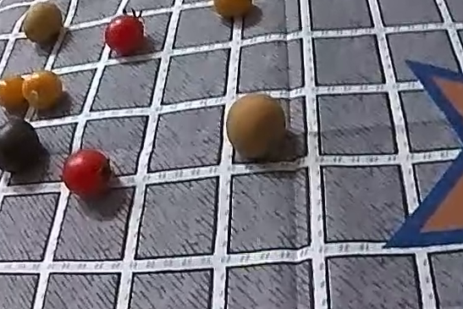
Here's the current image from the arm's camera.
Can you estimate how wide the tan round fruit at (255, 126) actually is in cm? Leave out the unit. 2.5
How far does the camera sit from the tan round fruit at (255, 126) in cm? Leave out the unit. 21.5
